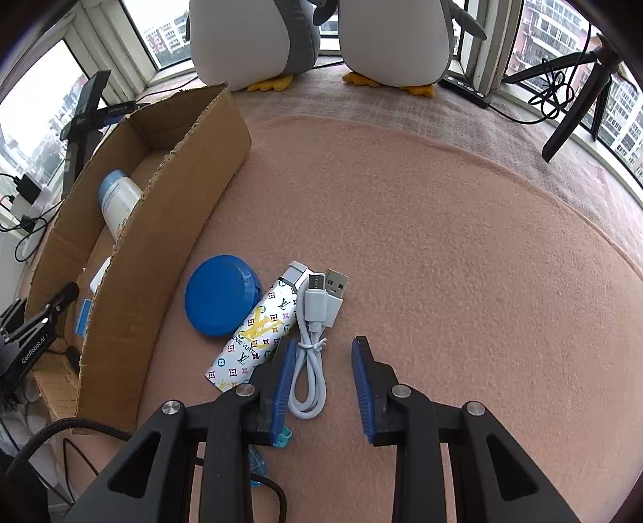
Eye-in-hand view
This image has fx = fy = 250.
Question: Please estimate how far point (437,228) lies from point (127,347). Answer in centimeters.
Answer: ~20.6 centimeters

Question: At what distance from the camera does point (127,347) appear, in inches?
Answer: ~4.3 inches

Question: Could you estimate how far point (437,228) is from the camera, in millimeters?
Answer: ~146 millimeters

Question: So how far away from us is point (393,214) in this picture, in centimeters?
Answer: ~15.2 centimeters

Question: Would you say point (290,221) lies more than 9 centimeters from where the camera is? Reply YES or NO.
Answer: YES

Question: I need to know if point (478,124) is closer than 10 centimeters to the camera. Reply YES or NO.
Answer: NO

